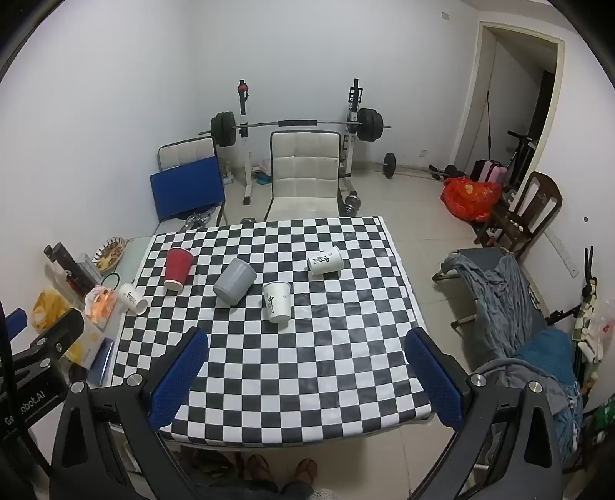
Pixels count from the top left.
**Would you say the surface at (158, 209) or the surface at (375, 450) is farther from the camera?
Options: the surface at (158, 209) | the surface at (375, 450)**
the surface at (158, 209)

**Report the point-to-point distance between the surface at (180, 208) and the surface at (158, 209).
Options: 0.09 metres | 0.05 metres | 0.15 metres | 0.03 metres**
0.15 metres

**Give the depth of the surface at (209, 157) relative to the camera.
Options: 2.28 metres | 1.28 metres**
1.28 metres

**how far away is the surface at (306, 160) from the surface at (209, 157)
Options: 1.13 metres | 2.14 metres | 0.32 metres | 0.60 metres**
0.60 metres

